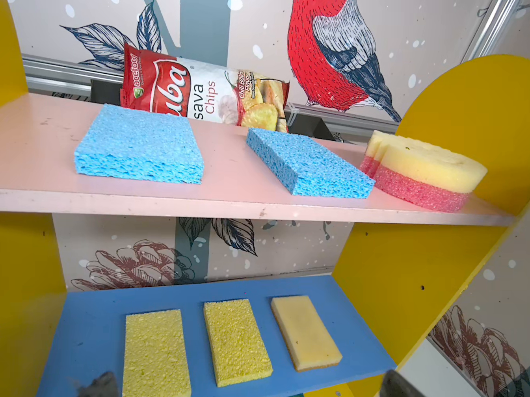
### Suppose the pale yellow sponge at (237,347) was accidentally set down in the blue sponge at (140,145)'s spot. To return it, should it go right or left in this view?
right

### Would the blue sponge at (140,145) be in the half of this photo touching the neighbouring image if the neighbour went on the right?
no

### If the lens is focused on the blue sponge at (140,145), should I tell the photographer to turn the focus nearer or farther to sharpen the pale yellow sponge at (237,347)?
farther

